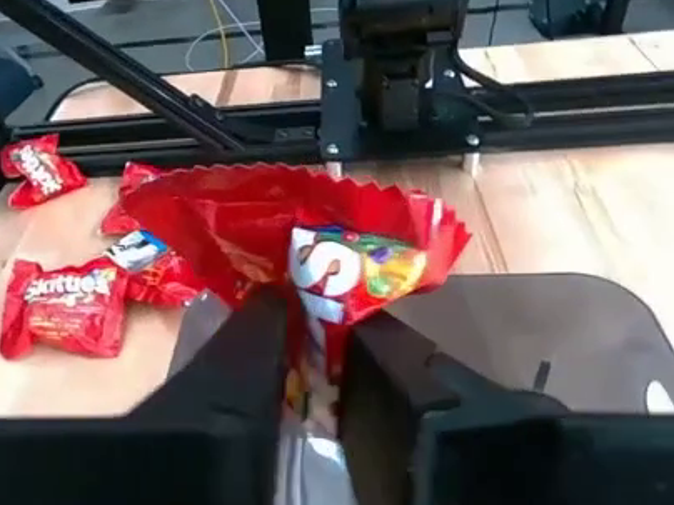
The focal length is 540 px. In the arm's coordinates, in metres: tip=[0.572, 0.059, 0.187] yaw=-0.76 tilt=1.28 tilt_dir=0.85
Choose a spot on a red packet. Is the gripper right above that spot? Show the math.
Red packet: pixel (339, 252)
Spot straight below the gripper: (309, 303)
Gap right in the picture ≈ 0.006 m
Gap up in the picture ≈ -0.009 m, after correcting for the viewing angle (in raw pixels, the point is above the landing spot)
Picture right, in the arm's axes = (cos(yaw), sin(yaw)) = (cos(-0.76), sin(-0.76)) = (0.725, -0.689)
Picture up, in the arm's axes = (-sin(yaw), cos(yaw)) = (0.689, 0.725)
Move = gap right · picture right + gap up · picture up = 0.006 · (0.725, -0.689) + (-0.009) · (0.689, 0.725) = (-0.002, -0.011) m
Target = tip + move = (0.572, 0.059) + (-0.002, -0.011) = (0.570, 0.048) m
Length of the move = √((-0.002)² + (-0.011)²) = 0.011 m
Lined up (within 0.02 m)? 0.011 < 0.02, so yes
